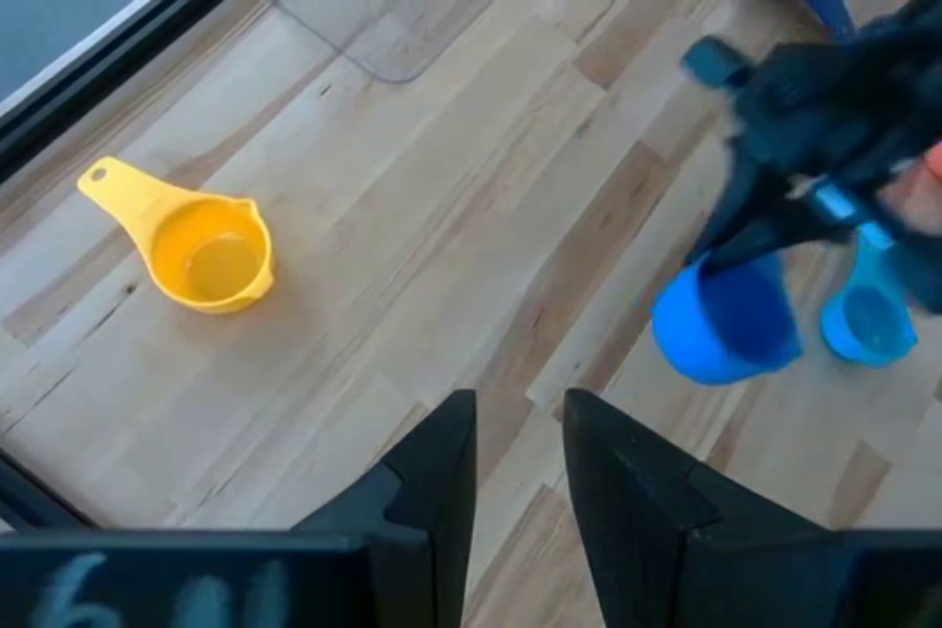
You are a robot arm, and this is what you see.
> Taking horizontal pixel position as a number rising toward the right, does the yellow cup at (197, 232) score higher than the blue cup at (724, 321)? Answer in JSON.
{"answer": "no"}
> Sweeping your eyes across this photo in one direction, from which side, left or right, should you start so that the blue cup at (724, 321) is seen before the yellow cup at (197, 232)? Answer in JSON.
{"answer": "right"}
